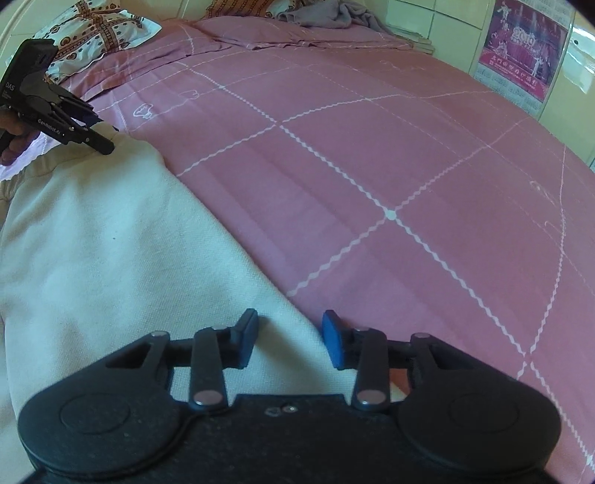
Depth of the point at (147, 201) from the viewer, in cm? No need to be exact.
approximately 19 cm

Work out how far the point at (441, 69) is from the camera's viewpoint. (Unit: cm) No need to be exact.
approximately 62 cm

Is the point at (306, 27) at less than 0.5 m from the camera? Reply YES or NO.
NO

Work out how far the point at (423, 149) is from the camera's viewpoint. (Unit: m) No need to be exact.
approximately 0.27 m

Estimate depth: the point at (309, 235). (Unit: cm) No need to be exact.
approximately 19 cm

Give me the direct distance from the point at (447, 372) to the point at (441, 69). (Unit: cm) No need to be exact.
approximately 91 cm

